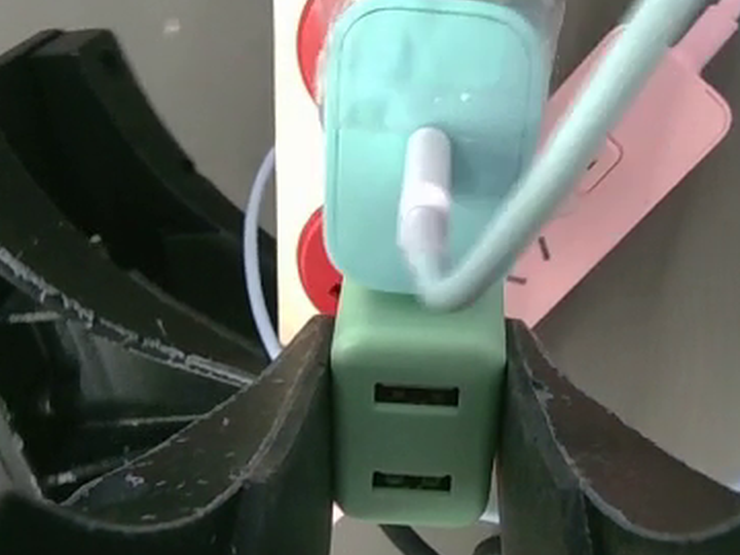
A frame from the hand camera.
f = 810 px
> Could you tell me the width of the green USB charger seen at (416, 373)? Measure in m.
0.025 m
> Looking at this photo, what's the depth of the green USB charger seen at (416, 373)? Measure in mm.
117 mm
